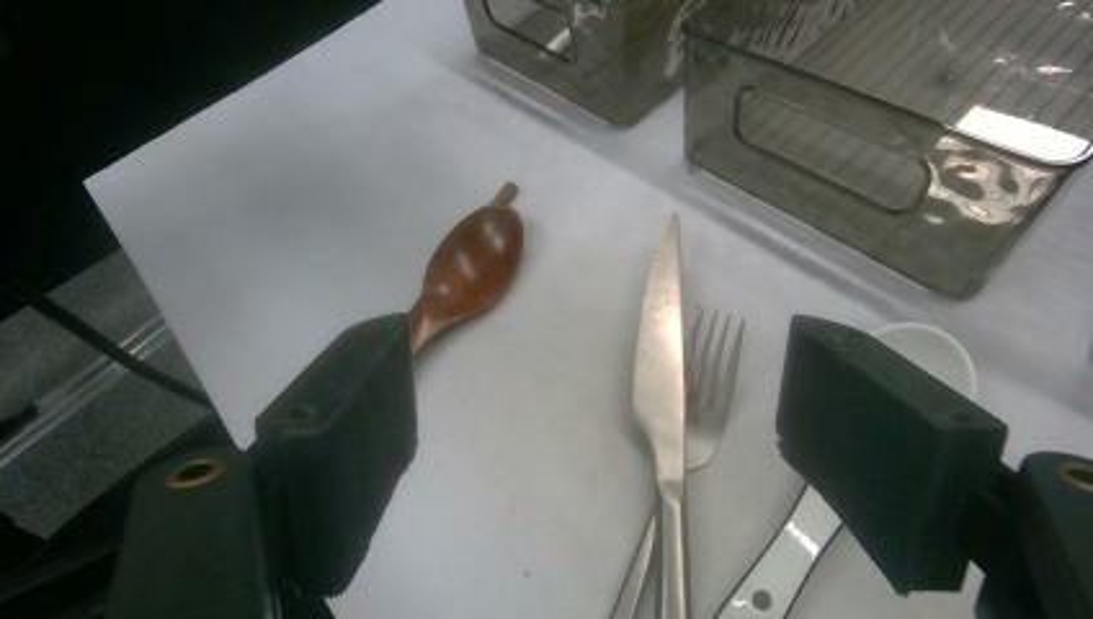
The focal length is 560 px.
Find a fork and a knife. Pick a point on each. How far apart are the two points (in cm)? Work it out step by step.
Fork: at (712, 370), depth ≈ 23.7 cm
Knife: at (658, 357), depth ≈ 22.7 cm
Gap across the image ≈ 2.6 cm
Depth gap = 23.7 − 22.7 = 1.0 cm
Straight-line distance = √(gap across the image² + depth gap²) = √(2.6² + 1.0²) = 2.8 cm
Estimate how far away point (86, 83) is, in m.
0.962
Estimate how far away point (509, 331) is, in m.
0.267
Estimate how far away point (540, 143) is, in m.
0.336
